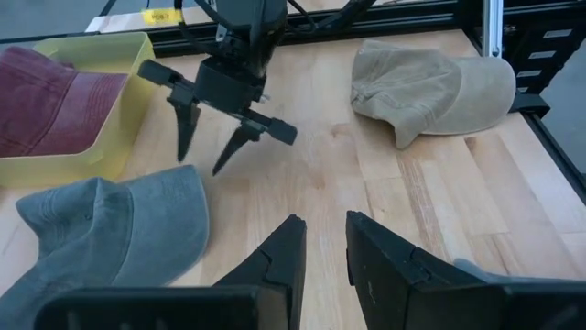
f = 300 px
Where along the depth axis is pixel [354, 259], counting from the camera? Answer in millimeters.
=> ~94 mm
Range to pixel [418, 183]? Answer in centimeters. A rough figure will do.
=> ~35 cm
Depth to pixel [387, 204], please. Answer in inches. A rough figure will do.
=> ~13 in
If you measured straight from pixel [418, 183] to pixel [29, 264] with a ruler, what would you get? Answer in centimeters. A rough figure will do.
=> ~46 cm
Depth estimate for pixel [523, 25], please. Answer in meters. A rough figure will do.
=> ~0.53 m
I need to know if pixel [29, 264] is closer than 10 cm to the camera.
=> no
